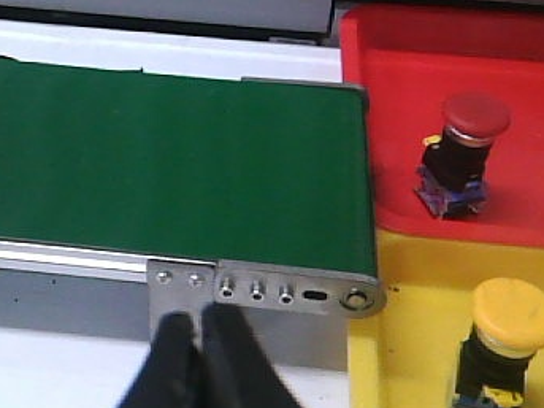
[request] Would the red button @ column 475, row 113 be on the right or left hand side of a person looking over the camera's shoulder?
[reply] right
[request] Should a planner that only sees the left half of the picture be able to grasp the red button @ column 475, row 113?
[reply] no
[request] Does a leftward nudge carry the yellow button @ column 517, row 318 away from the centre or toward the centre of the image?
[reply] toward the centre
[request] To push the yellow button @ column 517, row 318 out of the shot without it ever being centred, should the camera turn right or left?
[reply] left
